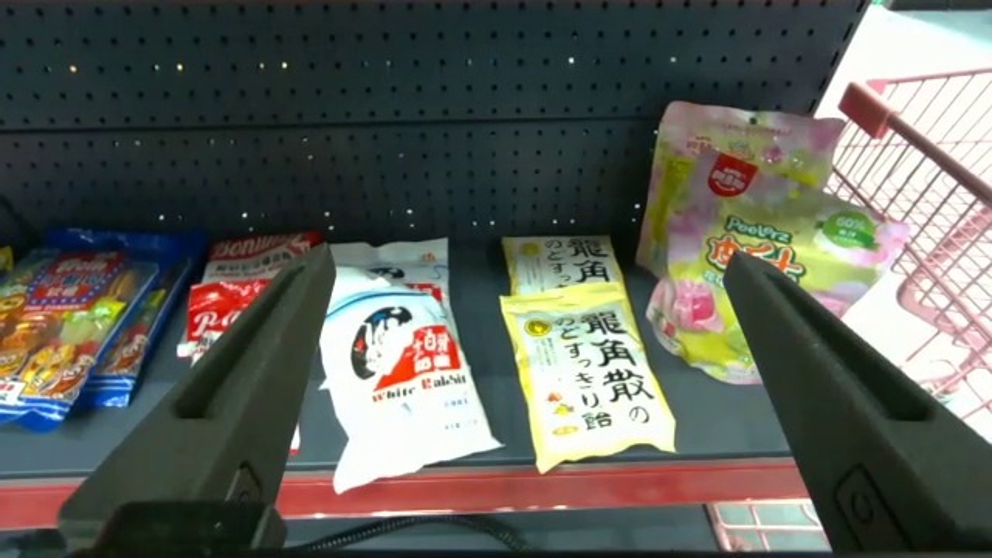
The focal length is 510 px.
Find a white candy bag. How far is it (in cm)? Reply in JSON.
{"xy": [408, 405], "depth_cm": 41.8}
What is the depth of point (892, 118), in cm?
43.7
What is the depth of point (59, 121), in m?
0.50
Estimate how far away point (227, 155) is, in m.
0.53
